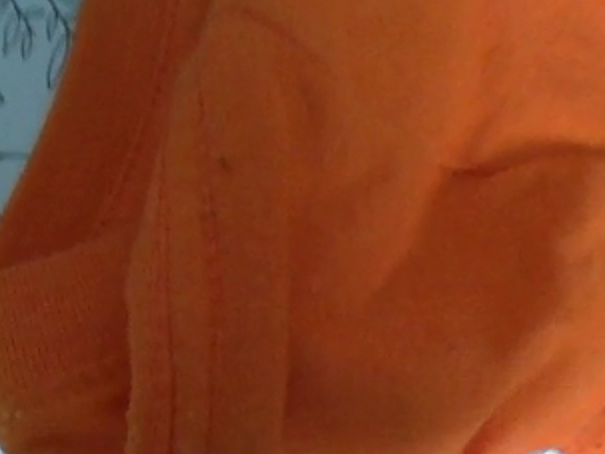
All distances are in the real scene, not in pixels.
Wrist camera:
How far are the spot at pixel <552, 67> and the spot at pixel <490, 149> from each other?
2.1 centimetres

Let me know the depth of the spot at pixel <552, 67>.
14.8 centimetres

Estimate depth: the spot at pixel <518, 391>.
12.7 centimetres

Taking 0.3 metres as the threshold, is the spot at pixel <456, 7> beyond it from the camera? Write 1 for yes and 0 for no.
0

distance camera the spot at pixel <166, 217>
11.0 centimetres

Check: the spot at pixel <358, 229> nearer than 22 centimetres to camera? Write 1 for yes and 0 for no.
1

